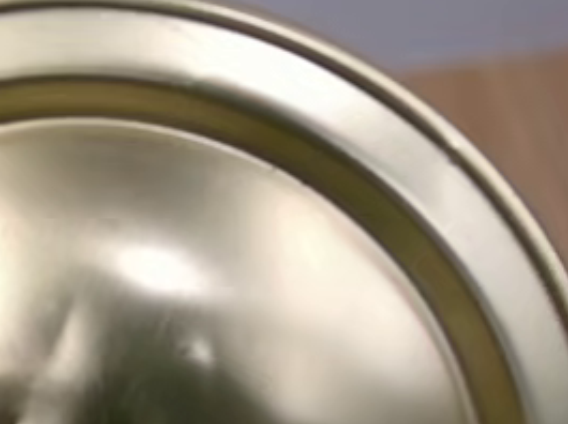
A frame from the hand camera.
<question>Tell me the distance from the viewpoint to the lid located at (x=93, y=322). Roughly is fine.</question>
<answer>15 centimeters</answer>
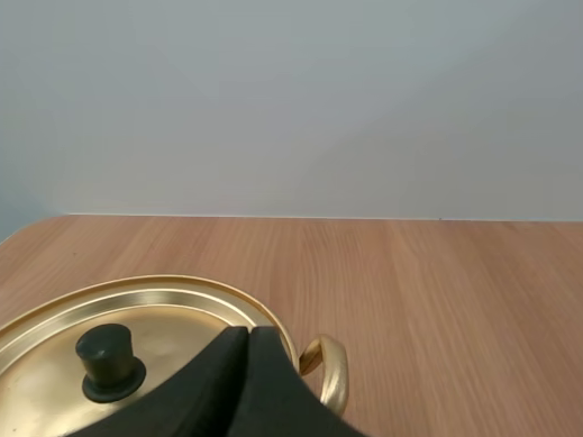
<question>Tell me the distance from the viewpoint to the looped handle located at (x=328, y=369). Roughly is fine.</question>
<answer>18 centimeters</answer>
